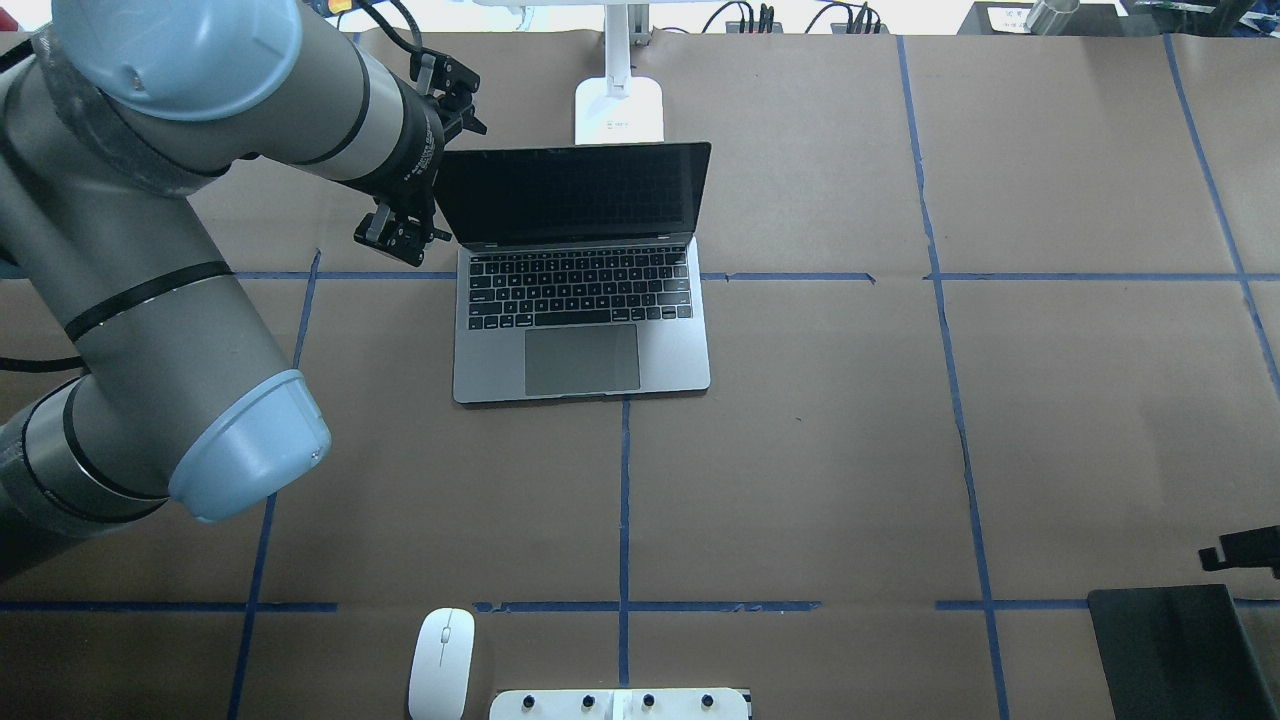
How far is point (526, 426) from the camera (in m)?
0.824
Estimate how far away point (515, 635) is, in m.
0.744
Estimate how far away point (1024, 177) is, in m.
0.956
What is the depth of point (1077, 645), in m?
0.748
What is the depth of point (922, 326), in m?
0.876
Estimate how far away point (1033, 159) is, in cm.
96.8
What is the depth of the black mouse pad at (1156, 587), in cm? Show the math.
True size ≈ 14.3 cm
Edge pixels: (1089, 590), (1224, 584)
Size in the image = √((1224 - 1089)² + (590 - 584)²) = 135 px
Focal length ≈ 700 px
Distance from the camera = focal length · true size / size in the image = 700 · 14.3 / 135 = 74.1 cm
